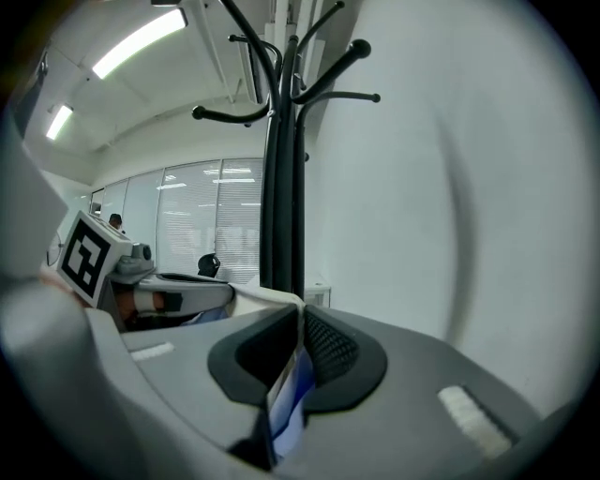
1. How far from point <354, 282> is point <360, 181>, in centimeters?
59.3 centimeters
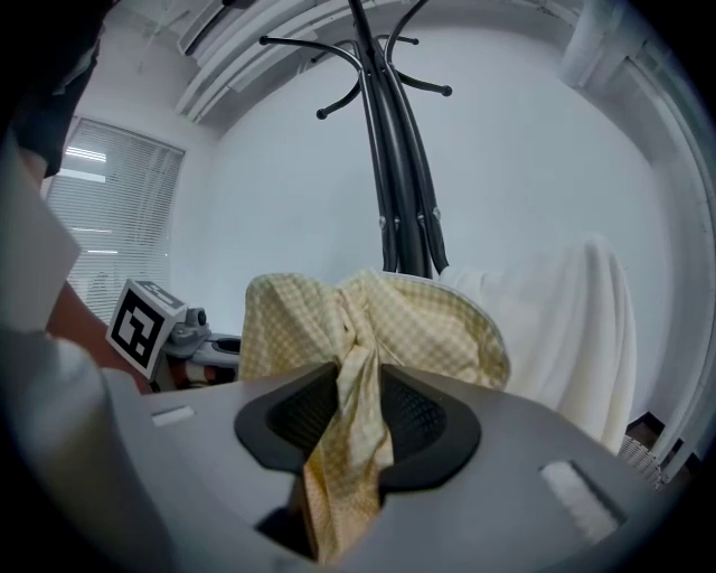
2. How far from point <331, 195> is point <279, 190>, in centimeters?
33.9 centimeters
